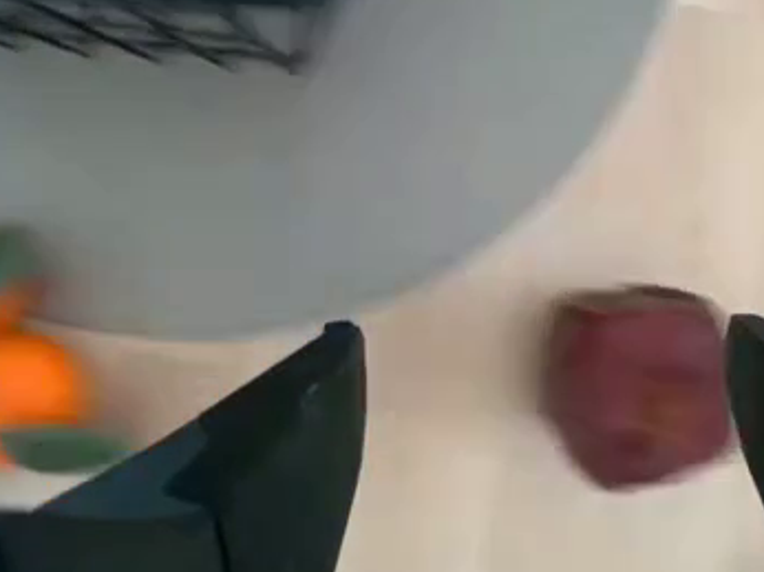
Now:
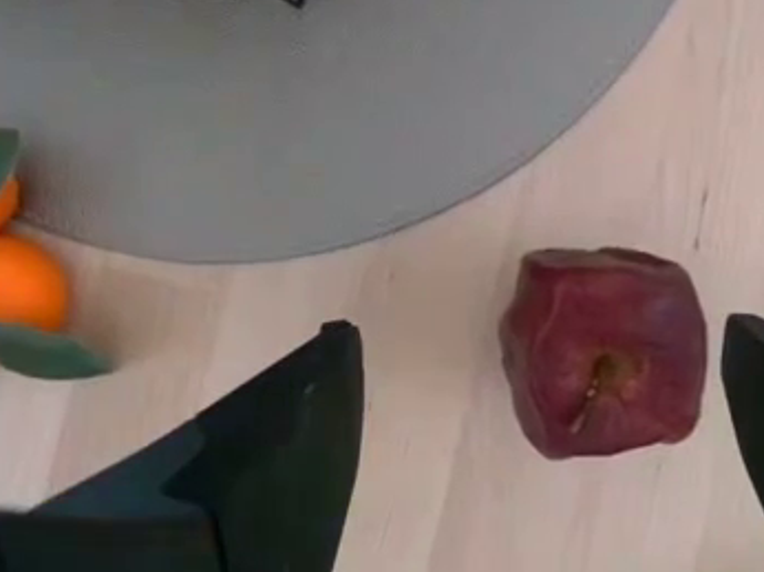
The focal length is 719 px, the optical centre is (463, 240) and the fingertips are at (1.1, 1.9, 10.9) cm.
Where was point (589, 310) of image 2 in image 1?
[634, 348]
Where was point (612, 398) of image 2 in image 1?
[656, 426]
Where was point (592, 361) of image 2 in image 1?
[640, 395]
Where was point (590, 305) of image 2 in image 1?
[635, 344]
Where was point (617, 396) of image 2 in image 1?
[659, 424]
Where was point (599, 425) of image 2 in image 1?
[646, 451]
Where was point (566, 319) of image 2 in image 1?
[614, 357]
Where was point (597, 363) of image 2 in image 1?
[643, 395]
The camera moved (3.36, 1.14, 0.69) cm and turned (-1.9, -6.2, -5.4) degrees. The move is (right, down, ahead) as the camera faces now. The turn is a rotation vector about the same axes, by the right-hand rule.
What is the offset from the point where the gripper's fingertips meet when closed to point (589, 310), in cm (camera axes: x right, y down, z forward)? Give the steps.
Same point in image 1: (634, 348)
Lens distortion: small
Without the rotation = (634, 348) rotated by (1.9, 6.2, 5.4) degrees = (707, 346)
Disparity in x = 707 − 589 = 118 px
Pixels from centre = 707 − 463 = 244 px
Depth = (focal length × move right − pixels from centre × move ahead) / disparity = (719 × 3.36 − 244 × 0.69) / 118 = (2415.84 − 168.36) / 118 = 2247.48 / 118 = 19.0 cm
Right of the camera = (x − centre x) × depth / focal length = (589 − 463) × 19.0 / 719 = 3.3 cm
Down from the camera = (y − centre y) × depth / focal length = (310 − 240) × 19.0 / 719 = 1.8 cm
Offset = (right, down, depth) − fingertips = (3.3, 1.8, 19.0) − (1.1, 1.9, 10.9) = (2.2, -0.1, 8.1) cm
Is that point where the fingertips would close? no
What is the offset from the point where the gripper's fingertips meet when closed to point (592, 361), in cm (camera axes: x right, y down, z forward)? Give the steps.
Same point in image 1: (640, 395)
Lens distortion: small
Without the rotation = (640, 395) rotated by (1.9, 6.2, 5.4) degrees = (709, 395)
Disparity in x = 709 − 592 = 117 px
Pixels from centre = 709 − 463 = 246 px
Depth = (focal length × move right − pixels from centre × move ahead) / disparity = (719 × 3.36 − 246 × 0.69) / 117 = (2415.84 − 169.74) / 117 = 2246.1 / 117 = 19.2 cm
Right of the camera = (x − centre x) × depth / focal length = (592 − 463) × 19.2 / 719 = 3.4 cm
Down from the camera = (y − centre y) × depth / focal length = (361 − 240) × 19.2 / 719 = 3.2 cm
Offset = (right, down, depth) − fingertips = (3.4, 3.2, 19.2) − (1.1, 1.9, 10.9) = (2.3, 1.3, 8.3) cm
Is that point where the fingertips would close? no
